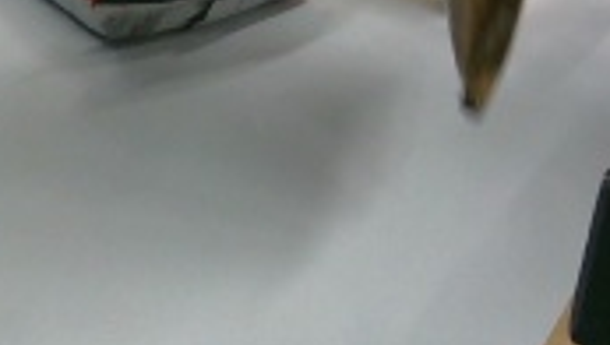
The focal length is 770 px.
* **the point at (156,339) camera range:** 20 centimeters.
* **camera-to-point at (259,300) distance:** 22 centimeters.
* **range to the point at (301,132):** 29 centimeters.
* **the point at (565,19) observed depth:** 44 centimeters.
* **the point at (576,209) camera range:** 30 centimeters.
